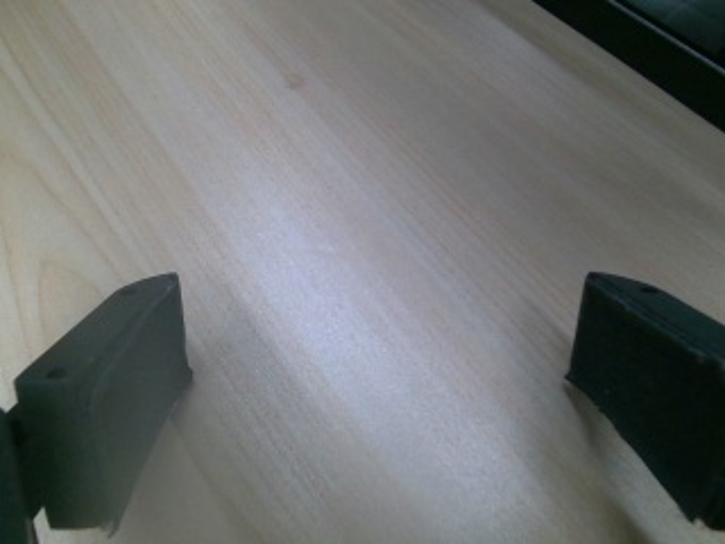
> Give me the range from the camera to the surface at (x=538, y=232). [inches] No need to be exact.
5 inches
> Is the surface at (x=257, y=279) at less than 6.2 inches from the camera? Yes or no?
yes
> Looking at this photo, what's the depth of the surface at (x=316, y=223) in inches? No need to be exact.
5 inches
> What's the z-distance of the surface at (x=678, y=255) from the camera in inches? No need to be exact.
5 inches
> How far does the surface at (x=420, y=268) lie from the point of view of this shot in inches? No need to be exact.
4 inches
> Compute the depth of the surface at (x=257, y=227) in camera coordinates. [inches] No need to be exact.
5 inches
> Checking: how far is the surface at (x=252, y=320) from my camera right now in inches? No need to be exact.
4 inches
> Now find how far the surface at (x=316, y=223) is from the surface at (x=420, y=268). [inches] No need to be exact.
1 inch
